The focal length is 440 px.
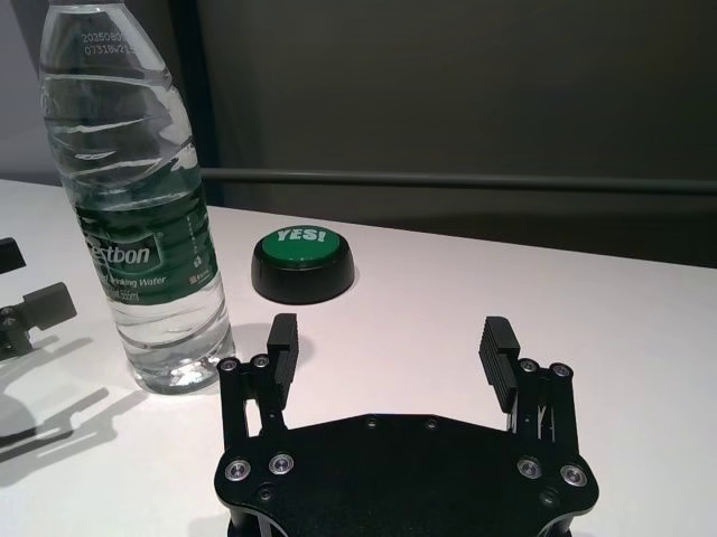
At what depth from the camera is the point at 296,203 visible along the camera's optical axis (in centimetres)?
97.2

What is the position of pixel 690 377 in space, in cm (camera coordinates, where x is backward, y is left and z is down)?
(-27.7, -20.9, 6.6)

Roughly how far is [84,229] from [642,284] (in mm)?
405

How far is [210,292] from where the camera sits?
252 millimetres

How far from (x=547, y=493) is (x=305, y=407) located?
7.13 inches

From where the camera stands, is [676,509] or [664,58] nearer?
[676,509]

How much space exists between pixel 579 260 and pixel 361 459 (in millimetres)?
369

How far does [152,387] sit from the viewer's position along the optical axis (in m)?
0.27

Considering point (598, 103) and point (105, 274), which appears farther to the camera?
point (598, 103)

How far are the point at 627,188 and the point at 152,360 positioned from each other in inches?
27.39

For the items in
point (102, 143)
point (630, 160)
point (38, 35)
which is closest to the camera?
point (102, 143)

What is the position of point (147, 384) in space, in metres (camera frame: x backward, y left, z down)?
(-0.268, 0.130, 0.068)

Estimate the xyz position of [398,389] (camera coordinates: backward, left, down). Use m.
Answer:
(-0.270, -0.023, 0.071)

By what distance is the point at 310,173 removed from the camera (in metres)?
0.74

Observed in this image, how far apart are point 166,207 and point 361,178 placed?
0.53 meters

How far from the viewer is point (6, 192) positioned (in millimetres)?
565

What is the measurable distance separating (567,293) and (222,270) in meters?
0.29

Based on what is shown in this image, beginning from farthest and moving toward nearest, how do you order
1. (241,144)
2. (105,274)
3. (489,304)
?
(241,144), (489,304), (105,274)

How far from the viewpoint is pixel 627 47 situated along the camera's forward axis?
705 mm

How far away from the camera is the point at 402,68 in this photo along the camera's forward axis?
2.585 feet

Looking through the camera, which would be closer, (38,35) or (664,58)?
(38,35)

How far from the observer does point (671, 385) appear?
0.27 metres

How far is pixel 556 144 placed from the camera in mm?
806
